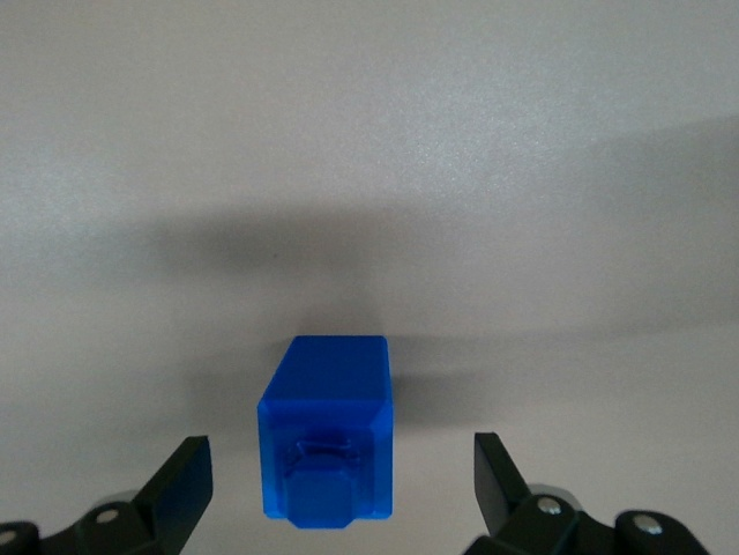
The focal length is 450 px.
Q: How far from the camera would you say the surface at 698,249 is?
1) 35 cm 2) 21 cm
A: 2)
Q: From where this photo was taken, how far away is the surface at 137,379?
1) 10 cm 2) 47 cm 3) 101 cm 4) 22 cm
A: 4)
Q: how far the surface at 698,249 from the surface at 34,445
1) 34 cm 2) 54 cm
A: 1)
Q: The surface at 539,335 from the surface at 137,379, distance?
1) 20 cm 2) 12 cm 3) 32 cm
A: 1)
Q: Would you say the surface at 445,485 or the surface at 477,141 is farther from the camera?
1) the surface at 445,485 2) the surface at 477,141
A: 1)
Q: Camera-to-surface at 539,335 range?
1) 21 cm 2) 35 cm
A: 1)
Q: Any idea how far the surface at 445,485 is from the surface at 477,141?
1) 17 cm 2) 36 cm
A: 1)
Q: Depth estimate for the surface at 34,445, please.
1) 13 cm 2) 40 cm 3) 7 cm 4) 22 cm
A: 4)
